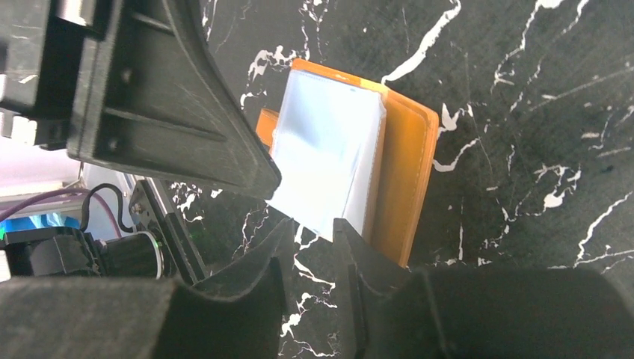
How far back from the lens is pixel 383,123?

It's roughly 0.175 m from the lens.

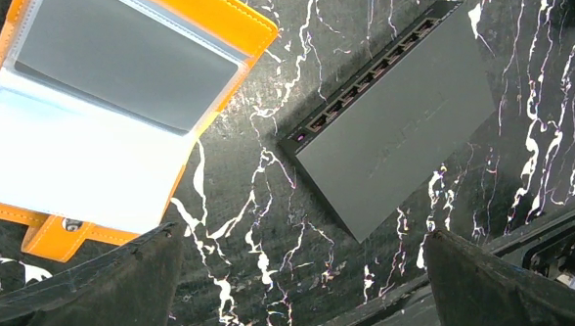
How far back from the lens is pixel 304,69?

It's roughly 0.274 m from the lens.

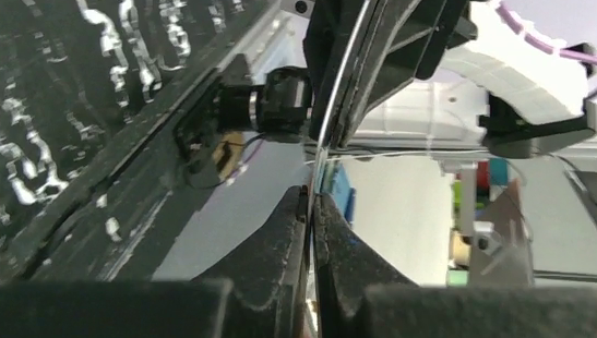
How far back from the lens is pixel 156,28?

It's roughly 0.512 m from the lens.

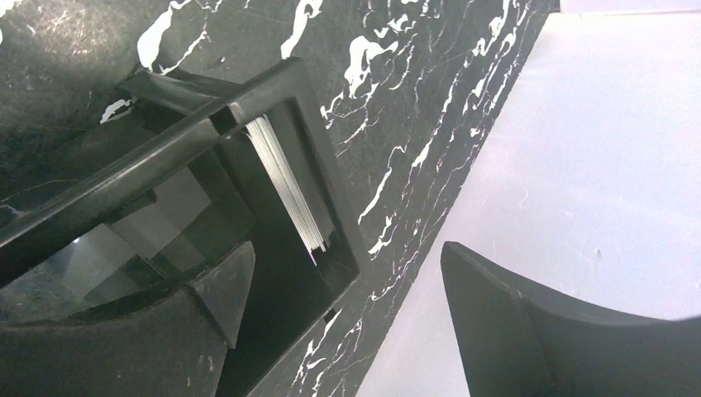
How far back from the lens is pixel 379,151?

It's roughly 0.290 m from the lens.

